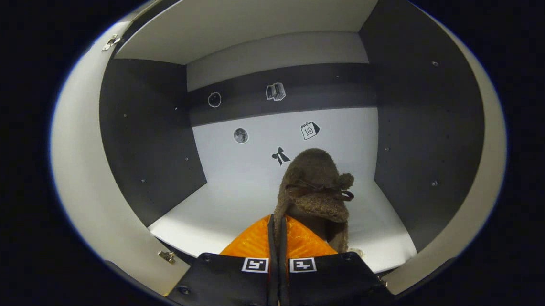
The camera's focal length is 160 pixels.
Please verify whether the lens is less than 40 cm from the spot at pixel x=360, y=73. yes
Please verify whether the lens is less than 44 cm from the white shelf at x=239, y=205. yes
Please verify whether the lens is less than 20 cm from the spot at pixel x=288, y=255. yes
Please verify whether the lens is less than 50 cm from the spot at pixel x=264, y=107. yes
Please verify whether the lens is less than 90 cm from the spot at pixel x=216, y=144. yes
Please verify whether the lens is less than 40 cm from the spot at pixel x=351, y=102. yes
